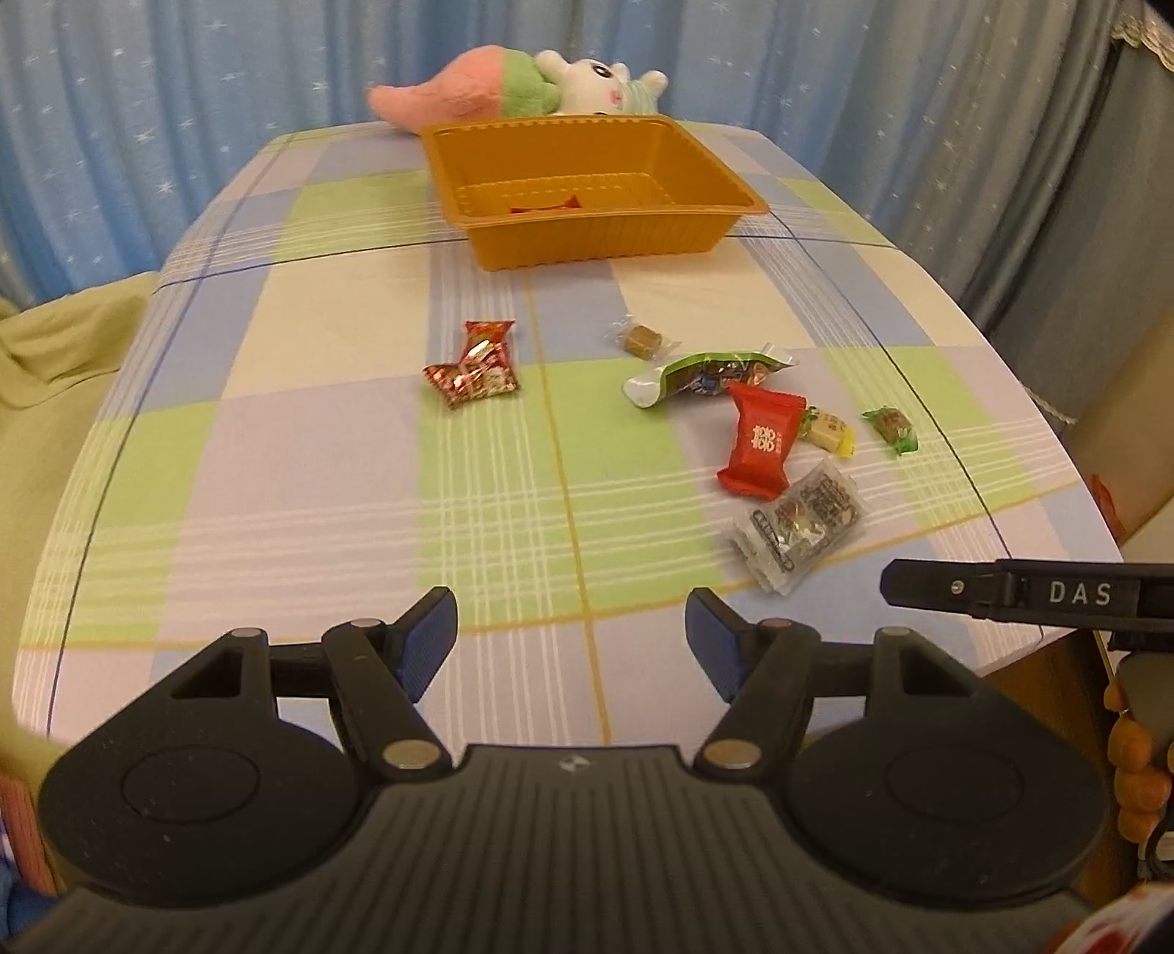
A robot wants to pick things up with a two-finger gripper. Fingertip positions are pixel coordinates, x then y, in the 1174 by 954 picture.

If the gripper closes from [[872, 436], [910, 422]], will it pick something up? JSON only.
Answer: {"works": true}

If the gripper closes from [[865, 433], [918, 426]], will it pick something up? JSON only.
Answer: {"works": true}

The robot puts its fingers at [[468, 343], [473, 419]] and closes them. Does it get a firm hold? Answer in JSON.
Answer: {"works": false, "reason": "finger_hits_object"}

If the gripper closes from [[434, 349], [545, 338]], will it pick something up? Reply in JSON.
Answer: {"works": true}

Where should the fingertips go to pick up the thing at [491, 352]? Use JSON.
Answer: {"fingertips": [[418, 371], [530, 372]]}

